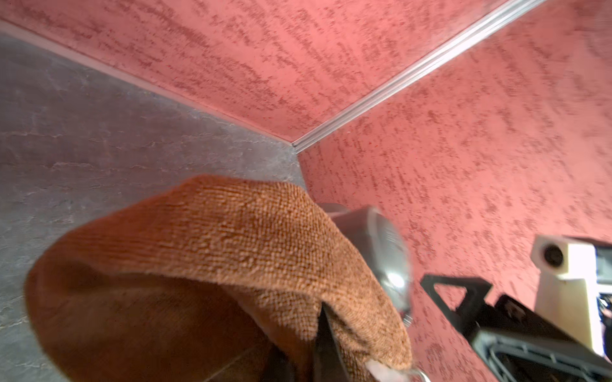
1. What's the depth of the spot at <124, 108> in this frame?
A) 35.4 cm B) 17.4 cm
A
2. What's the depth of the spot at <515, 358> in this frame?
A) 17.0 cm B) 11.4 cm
A
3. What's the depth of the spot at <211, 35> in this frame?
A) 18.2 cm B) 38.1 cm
B
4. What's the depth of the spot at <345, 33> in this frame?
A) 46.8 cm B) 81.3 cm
A
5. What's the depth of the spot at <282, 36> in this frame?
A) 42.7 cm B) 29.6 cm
A
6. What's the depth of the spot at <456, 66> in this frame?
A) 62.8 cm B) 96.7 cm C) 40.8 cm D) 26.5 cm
A
